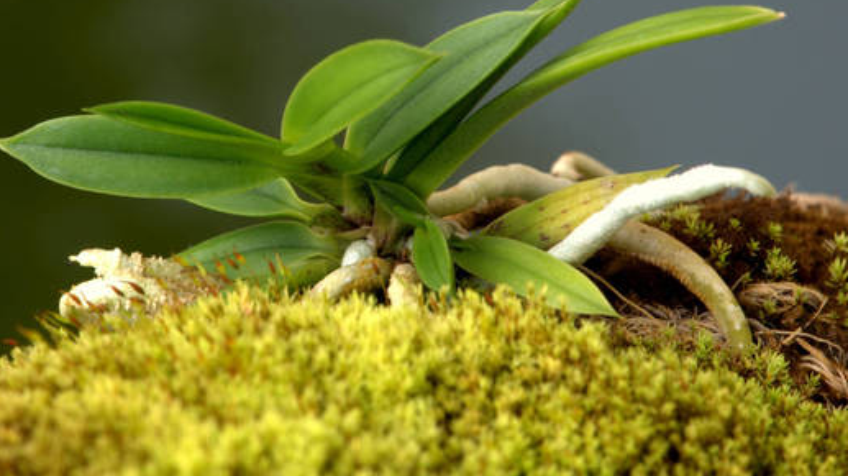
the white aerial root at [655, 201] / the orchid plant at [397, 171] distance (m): 0.038
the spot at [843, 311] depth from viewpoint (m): 0.180
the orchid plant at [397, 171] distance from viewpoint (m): 0.196
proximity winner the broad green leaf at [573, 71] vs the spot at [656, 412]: spot at [656, 412]
